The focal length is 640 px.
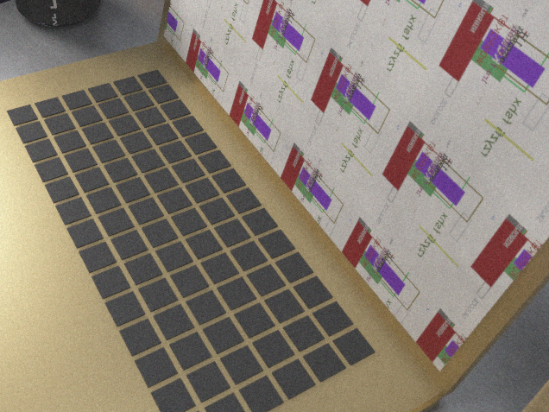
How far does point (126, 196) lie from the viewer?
38.8cm

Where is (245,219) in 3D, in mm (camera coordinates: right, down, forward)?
(-17, 8, 387)

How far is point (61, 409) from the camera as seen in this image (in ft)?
0.980

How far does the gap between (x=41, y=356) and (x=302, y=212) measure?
0.552ft

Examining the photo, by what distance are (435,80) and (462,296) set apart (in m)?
0.101

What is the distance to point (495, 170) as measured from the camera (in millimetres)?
276

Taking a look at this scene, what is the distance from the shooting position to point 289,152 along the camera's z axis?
39.0 centimetres

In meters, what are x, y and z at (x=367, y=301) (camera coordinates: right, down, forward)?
(0.051, 0.053, 0.359)

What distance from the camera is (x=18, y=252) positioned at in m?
0.354

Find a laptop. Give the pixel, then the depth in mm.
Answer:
(261, 200), 400 mm

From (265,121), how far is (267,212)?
0.058 metres

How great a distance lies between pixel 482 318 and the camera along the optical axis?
0.298 meters

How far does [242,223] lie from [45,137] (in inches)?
5.67

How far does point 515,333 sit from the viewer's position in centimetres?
37.1

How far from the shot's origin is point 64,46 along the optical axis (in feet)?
1.643
